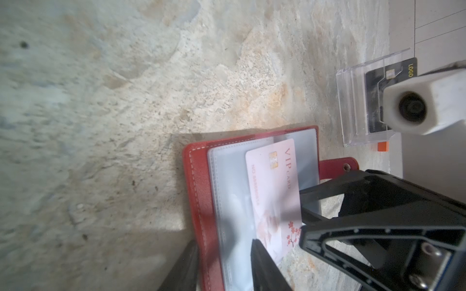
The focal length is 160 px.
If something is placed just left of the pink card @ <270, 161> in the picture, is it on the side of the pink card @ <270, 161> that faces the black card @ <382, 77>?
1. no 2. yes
1. no

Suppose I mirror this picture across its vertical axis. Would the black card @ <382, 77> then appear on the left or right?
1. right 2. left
2. left

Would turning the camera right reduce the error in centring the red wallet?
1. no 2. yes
2. yes

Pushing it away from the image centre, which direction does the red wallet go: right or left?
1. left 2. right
2. right

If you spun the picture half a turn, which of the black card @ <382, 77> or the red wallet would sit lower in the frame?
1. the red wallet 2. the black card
2. the black card

